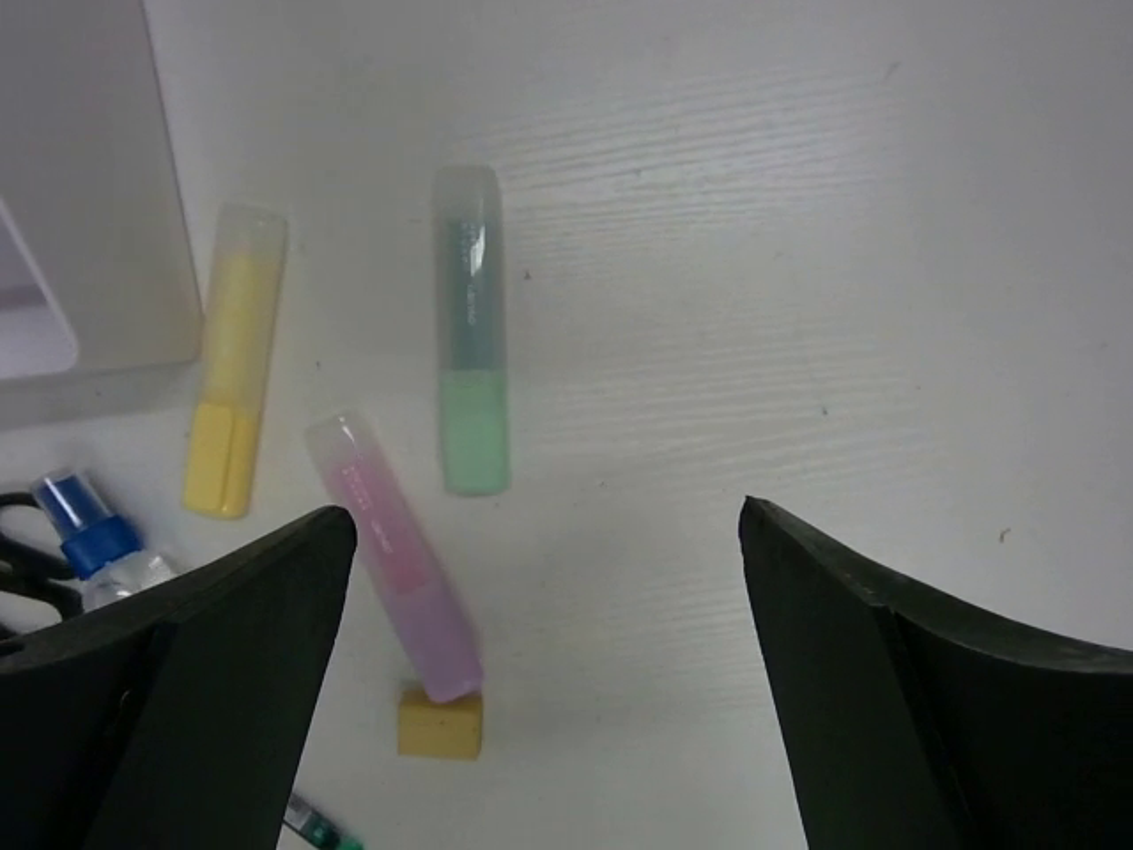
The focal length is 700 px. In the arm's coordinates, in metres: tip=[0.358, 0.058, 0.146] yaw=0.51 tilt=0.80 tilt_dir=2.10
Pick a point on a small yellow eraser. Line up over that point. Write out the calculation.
Small yellow eraser: pixel (438, 730)
Spot straight below the gripper: (565, 456)
Error right in the image ≈ -0.052 m
Error up in the image ≈ -0.109 m
Image right, in the arm's axes = (cos(yaw), sin(yaw)) = (cos(0.51), sin(0.51)) = (0.873, 0.488)
Image up, in the arm's axes = (-sin(yaw), cos(yaw)) = (-0.488, 0.873)
Move = error right × image right + error up × image up = -0.052 × (0.873, 0.488) + (-0.109) × (-0.488, 0.873) = (0.008, -0.121) m
Goal = tip + move = (0.358, 0.058) + (0.008, -0.121) = (0.366, -0.063) m
Distance to move = √(0.008² + (-0.121)²) = 0.121 m
Lined up already (within 0.02 m)? 0.121 ≥ 0.02, so no
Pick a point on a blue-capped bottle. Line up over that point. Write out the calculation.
Blue-capped bottle: pixel (108, 556)
Spot straight below the gripper: (565, 456)
Error right in the image ≈ -0.170 m
Error up in the image ≈ -0.033 m
Image right, in the arm's axes = (cos(yaw), sin(yaw)) = (cos(0.51), sin(0.51)) = (0.873, 0.488)
Image up, in the arm's axes = (-sin(yaw), cos(yaw)) = (-0.488, 0.873)
Move = error right × image right + error up × image up = -0.170 × (0.873, 0.488) + (-0.033) × (-0.488, 0.873) = (-0.132, -0.112) m
Goal = tip + move = (0.358, 0.058) + (-0.132, -0.112) = (0.226, -0.054) m
Distance to move = √((-0.132)² + (-0.112)²) = 0.173 m
Lined up already (within 0.02 m)? 0.173 ≥ 0.02, so no
